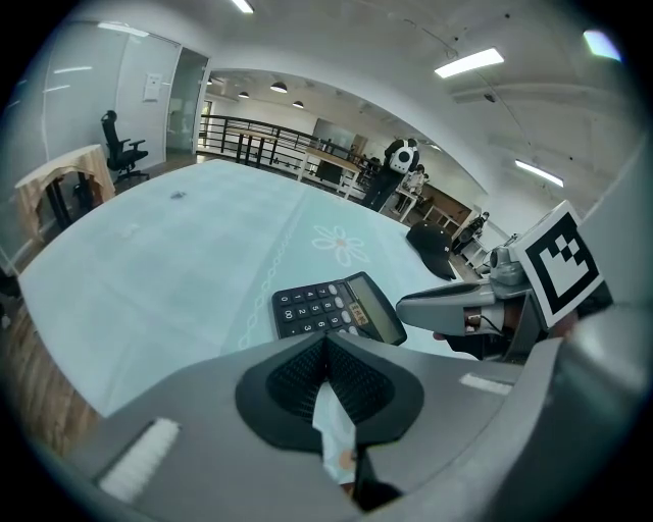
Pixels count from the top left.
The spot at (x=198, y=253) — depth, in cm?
19.6 centimeters, roughly.
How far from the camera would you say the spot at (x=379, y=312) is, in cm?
I'd estimate 19.4 centimeters.
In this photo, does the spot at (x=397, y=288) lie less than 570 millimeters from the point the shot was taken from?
yes
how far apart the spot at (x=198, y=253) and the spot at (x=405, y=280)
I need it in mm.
roughly 429 millimeters
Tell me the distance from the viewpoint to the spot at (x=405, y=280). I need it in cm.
Depth: 35.5 centimeters.
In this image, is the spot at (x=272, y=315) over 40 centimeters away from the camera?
no
